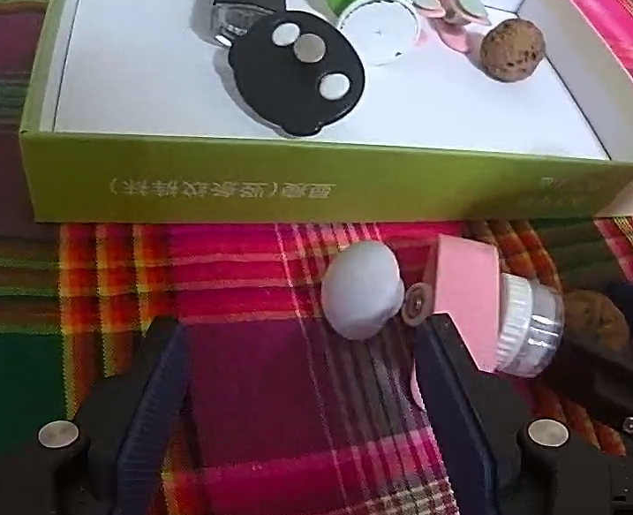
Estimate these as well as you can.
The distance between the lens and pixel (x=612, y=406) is 12.4 centimeters.
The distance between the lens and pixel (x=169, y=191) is 13.3 centimeters.
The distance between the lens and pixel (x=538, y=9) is 26.0 centimeters.
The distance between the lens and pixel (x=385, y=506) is 12.5 centimeters.
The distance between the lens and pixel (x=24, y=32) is 16.9 centimeters.
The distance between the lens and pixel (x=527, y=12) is 26.9 centimeters.
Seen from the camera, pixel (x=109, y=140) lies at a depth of 11.3 centimeters.
